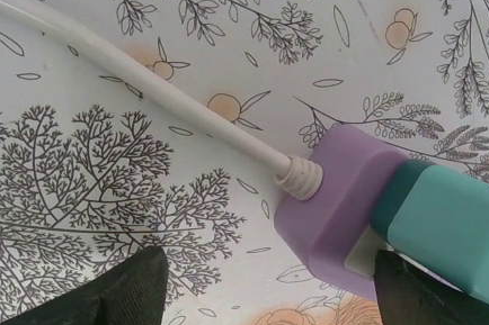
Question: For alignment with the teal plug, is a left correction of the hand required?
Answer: No

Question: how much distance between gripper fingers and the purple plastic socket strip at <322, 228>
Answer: 25 mm

